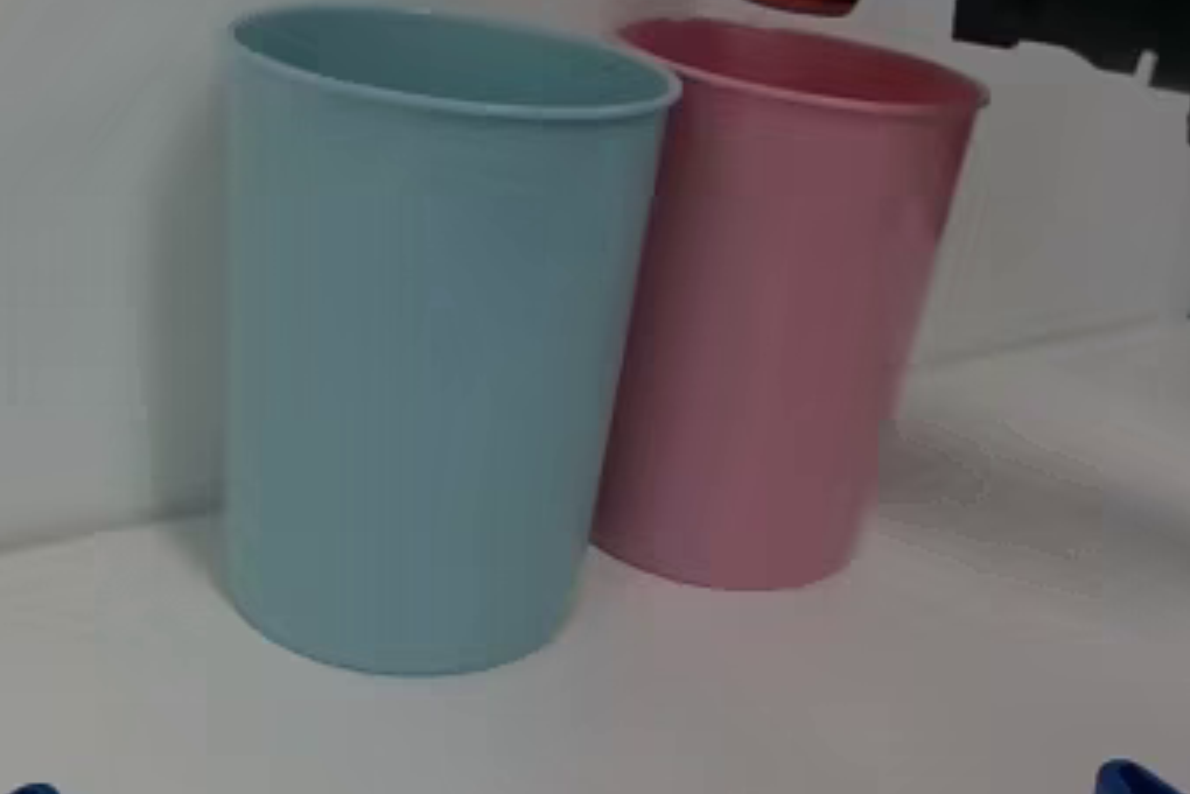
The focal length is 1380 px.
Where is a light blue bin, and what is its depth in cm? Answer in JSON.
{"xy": [432, 285], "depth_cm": 42.4}
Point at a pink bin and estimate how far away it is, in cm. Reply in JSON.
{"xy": [792, 236], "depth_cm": 50.9}
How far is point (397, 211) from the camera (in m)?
0.413
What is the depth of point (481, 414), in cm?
44.9
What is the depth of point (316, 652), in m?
0.492
